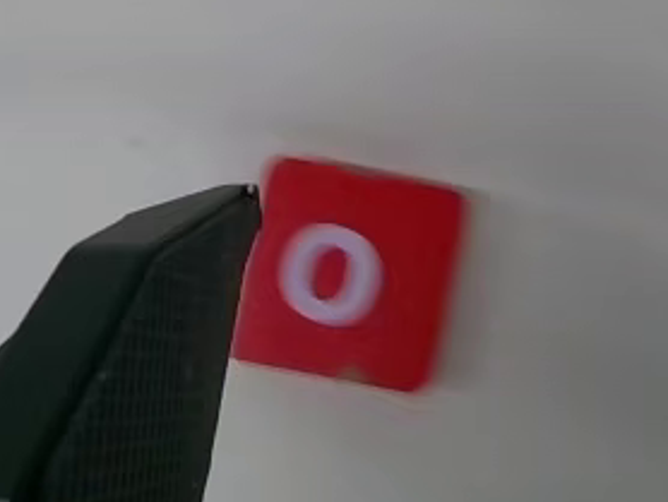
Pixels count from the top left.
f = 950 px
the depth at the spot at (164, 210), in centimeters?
9.7
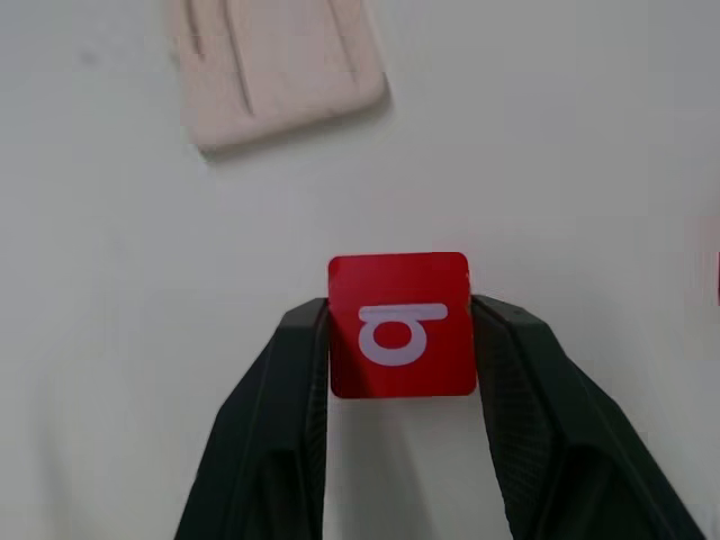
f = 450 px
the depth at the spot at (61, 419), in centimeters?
12.7
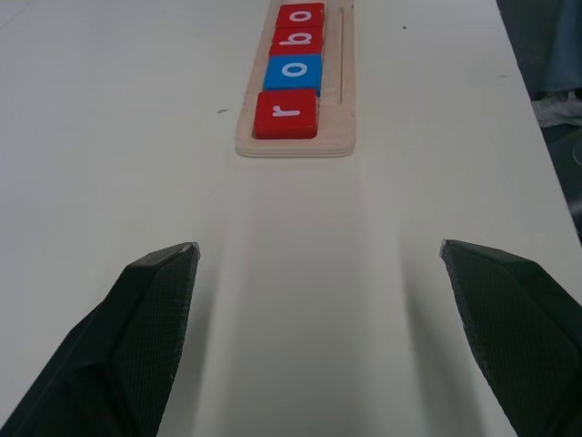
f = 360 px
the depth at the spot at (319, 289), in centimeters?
14.0
